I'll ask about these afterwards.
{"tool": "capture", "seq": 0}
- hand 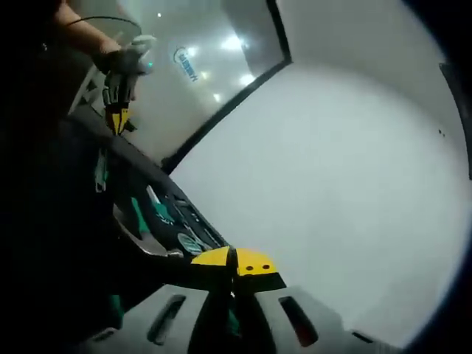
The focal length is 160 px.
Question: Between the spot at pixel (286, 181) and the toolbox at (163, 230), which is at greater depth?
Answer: spot at pixel (286, 181)

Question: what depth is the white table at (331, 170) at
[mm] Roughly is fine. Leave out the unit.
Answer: 621

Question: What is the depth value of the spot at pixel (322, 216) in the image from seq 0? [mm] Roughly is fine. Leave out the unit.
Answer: 547

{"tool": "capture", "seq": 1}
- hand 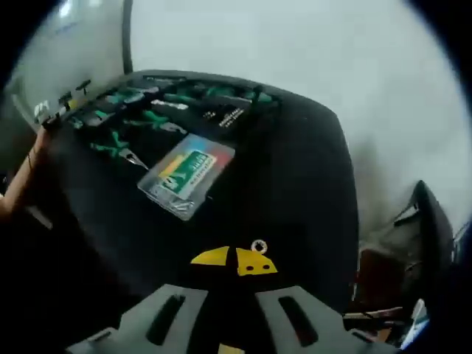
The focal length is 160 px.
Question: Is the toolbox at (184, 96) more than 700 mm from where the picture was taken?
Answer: no

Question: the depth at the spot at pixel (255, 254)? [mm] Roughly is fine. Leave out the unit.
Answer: 92

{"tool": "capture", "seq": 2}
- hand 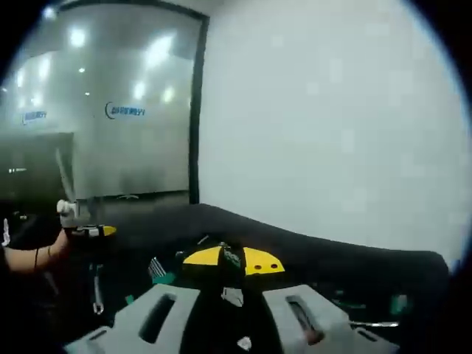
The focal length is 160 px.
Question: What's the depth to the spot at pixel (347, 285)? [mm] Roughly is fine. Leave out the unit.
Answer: 170

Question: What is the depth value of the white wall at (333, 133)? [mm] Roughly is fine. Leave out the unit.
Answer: 389

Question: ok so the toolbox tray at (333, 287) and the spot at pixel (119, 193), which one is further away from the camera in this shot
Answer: spot at pixel (119, 193)

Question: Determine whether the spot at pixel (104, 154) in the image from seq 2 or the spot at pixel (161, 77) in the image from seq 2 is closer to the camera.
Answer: spot at pixel (104, 154) in the image from seq 2

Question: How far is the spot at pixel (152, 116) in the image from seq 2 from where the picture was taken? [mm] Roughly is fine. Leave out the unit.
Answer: 750

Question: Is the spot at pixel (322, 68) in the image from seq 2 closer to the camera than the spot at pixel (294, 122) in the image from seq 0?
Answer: yes

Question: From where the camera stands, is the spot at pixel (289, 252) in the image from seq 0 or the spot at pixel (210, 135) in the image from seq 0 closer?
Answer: spot at pixel (289, 252) in the image from seq 0

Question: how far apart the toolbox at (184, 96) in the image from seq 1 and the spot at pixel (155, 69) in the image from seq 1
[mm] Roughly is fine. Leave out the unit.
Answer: 677

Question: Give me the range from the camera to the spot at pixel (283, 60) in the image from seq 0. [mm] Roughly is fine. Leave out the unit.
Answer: 1168

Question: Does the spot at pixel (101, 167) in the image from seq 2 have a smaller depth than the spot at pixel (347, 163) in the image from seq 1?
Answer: no

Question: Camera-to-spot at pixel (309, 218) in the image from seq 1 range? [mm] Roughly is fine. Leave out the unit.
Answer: 164

